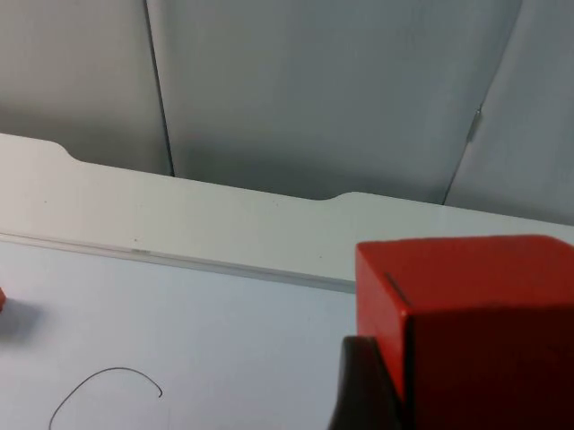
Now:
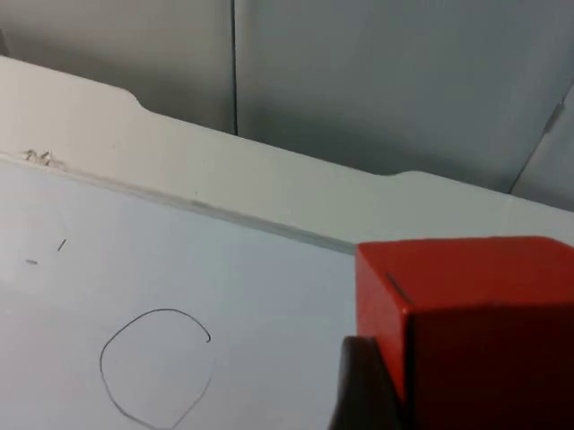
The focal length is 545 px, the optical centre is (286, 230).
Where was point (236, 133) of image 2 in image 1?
[172, 174]
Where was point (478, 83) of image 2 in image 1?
[398, 103]
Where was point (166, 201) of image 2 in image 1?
[104, 253]
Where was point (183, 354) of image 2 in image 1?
[135, 412]
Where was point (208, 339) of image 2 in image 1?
[160, 394]
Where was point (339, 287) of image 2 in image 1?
[289, 319]
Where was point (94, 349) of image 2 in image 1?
[41, 421]
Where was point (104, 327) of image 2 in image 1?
[49, 395]
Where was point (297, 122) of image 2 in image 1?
[231, 157]
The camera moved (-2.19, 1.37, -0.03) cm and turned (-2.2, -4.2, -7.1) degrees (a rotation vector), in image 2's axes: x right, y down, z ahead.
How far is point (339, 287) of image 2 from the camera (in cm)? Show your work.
Match in image 1: (289, 319)
Lens distortion: small
Without the rotation = (289, 319) rotated by (2.2, 4.2, 7.1) degrees = (319, 300)
Disparity in x = 319 - 339 = -20 px
Pixels from centre = 319 - 286 = 33 px
Depth = (focal length * move right - pixels from centre * move ahead) / disparity = (545 * (-2.19) - 33 * (-0.03)) / (-20) = (-1193.55 - (-0.99)) / (-20) = -1192.56 / (-20) = 59.6 cm
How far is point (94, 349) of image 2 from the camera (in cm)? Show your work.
Match in image 1: (41, 421)
Lens distortion: small
Without the rotation = (41, 421) rotated by (2.2, 4.2, 7.1) degrees = (71, 365)
Disparity in x = 71 - 94 = -23 px
Pixels from centre = 71 - 286 = -215 px
Depth = (focal length * move right - pixels from centre * move ahead) / disparity = (545 * (-2.19) - (-215) * (-0.03)) / (-23) = (-1193.55 - 6.45) / (-23) = -1200 / (-23) = 52.2 cm
